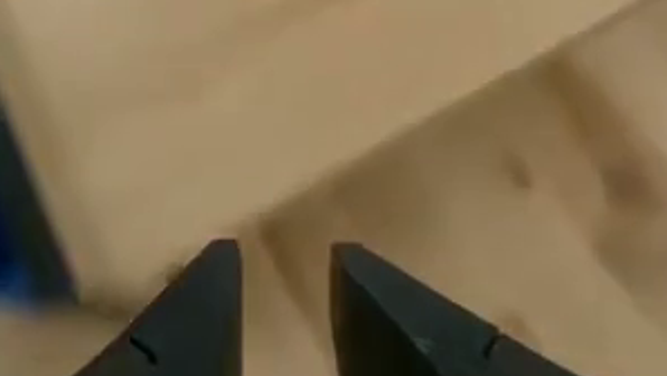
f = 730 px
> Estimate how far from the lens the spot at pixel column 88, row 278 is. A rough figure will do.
22 cm
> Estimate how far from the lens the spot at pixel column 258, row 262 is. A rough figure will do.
37 cm
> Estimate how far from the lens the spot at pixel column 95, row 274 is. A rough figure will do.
22 cm
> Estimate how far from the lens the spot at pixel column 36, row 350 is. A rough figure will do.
37 cm
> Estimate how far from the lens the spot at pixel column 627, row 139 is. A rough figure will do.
38 cm
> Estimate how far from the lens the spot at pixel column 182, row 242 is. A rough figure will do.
23 cm
